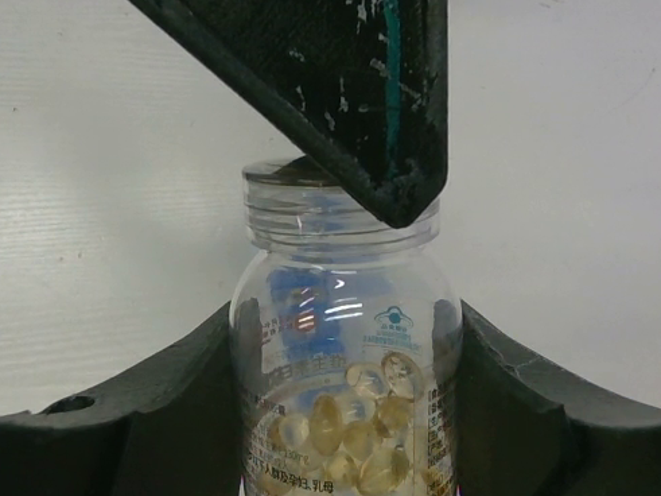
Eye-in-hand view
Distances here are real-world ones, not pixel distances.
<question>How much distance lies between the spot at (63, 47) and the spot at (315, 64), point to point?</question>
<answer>33 centimeters</answer>
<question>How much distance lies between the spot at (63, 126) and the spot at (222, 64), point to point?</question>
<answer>31 centimeters</answer>
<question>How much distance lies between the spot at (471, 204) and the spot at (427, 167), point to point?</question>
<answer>32 centimeters</answer>
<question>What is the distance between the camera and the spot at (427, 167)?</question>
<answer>8 centimeters</answer>
